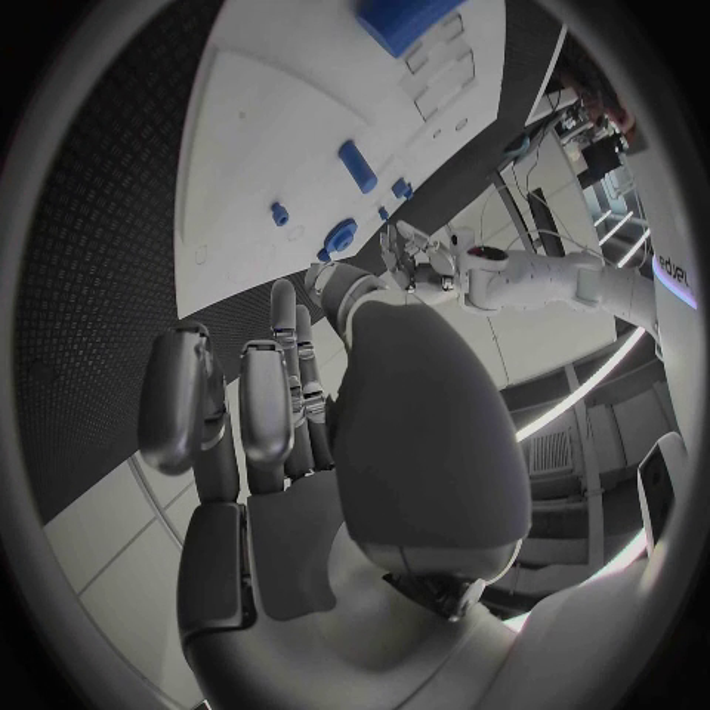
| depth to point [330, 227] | 280 mm |
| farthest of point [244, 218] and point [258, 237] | Point [258, 237] |
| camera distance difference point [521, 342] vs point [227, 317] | 735 mm |
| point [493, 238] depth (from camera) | 1172 mm |
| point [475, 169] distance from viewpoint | 440 mm |
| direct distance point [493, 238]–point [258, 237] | 1626 mm |
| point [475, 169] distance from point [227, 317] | 732 mm |
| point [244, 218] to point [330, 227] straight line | 154 mm |
